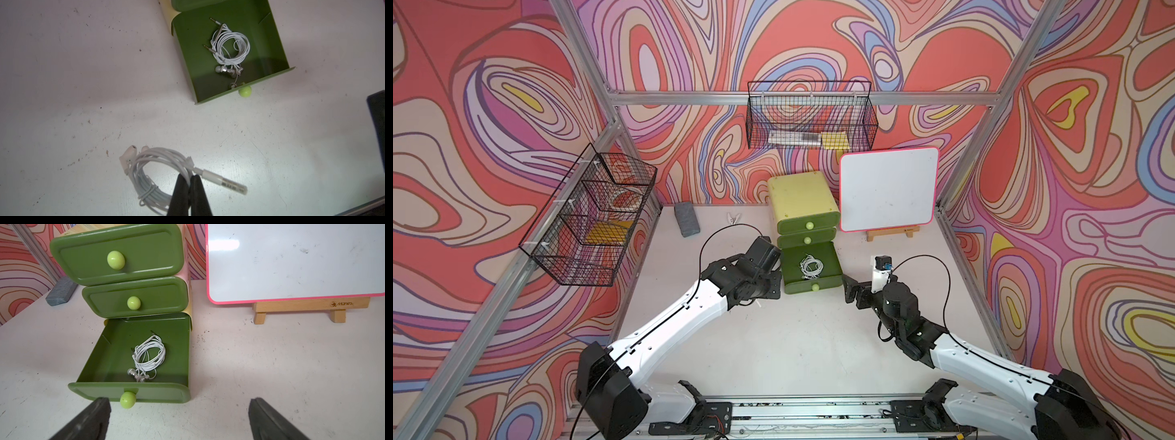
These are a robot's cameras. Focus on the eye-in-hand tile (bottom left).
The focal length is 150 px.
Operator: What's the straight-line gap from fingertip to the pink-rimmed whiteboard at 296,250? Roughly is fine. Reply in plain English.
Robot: 35 cm in a straight line.
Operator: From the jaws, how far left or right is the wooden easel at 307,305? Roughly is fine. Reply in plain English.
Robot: 26 cm to the right, more or less.
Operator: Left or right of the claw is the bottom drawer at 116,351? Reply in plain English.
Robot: Should be left.
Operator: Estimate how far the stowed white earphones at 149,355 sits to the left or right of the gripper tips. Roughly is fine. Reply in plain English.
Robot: About 7 cm to the left, I think.
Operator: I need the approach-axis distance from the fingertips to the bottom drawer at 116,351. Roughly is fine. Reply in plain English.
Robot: Still 22 cm.
